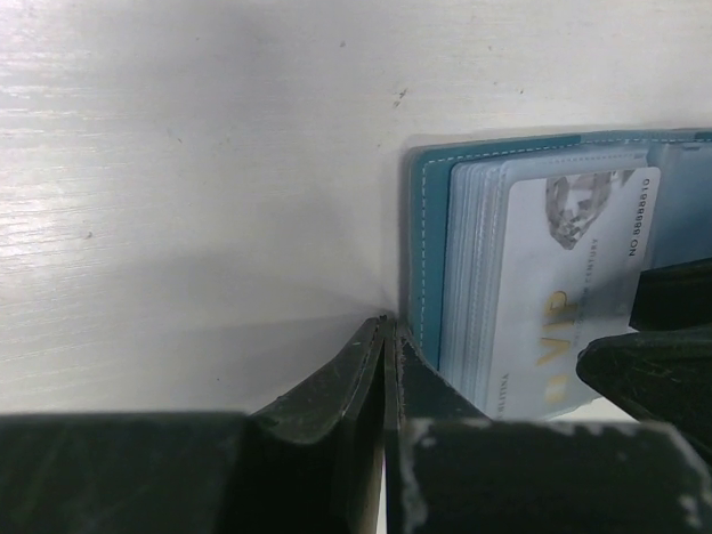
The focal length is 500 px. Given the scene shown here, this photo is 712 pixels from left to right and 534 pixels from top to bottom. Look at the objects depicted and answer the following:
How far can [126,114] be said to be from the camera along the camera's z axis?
4.27 inches

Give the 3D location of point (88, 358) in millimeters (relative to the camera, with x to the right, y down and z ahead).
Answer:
(-65, 23, 127)

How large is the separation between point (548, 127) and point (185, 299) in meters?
0.112

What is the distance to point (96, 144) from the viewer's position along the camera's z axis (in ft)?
0.358

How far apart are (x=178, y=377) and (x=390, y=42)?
10.2 centimetres

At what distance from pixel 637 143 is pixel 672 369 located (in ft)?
0.236

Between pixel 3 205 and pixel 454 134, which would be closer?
pixel 3 205

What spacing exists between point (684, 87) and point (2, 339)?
20.3 cm

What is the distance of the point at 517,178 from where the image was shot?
0.128 m

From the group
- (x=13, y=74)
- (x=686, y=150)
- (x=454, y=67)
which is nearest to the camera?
(x=13, y=74)

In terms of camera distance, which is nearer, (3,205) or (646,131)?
(3,205)

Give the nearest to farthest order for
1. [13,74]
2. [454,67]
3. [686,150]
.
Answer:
1. [13,74]
2. [454,67]
3. [686,150]

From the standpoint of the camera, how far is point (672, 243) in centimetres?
15.9

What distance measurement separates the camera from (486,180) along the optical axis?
12.9cm

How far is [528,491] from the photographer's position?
30mm

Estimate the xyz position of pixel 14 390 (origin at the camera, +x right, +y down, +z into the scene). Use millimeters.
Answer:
(-81, 29, 125)

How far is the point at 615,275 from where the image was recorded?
0.152 m

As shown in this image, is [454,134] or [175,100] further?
[454,134]

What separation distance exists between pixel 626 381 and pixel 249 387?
10.4 centimetres

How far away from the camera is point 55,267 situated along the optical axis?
116 mm

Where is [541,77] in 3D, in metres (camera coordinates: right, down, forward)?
(0.052, -0.053, 0.134)

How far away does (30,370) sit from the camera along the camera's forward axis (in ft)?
0.407

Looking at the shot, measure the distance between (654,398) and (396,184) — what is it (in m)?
0.088
